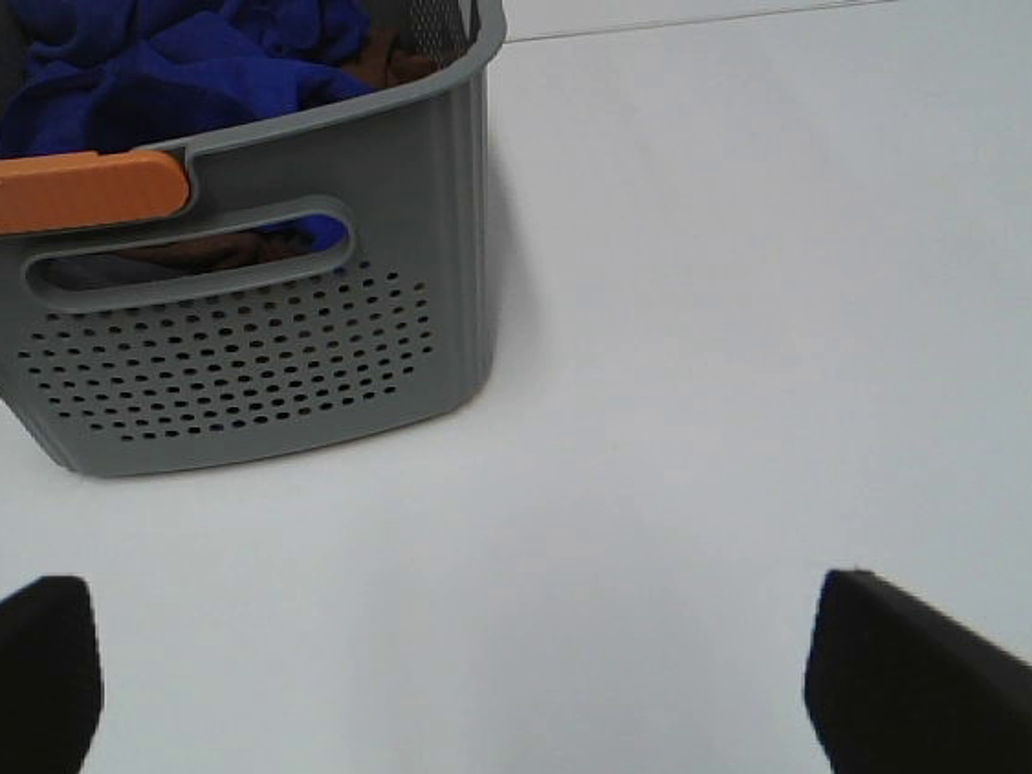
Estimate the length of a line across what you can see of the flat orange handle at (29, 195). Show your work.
Real size ≈ 2.5 cm
Edges: (27, 158), (32, 231)
Size in pixels = √((32 − 27)² + (231 − 158)²) = 73 px
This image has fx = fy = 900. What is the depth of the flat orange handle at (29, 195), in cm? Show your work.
Distance = focal length × real size ÷ size in pixels = 900 × 2.5 ÷ 73 = 30.8 cm
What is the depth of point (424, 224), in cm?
35.9
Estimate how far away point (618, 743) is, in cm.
35.3
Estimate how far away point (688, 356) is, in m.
0.48
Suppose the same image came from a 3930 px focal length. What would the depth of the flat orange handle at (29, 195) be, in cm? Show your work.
Distance = focal length × real size ÷ size in pixels = 3930 × 2.5 ÷ 73 = 134.6 cm
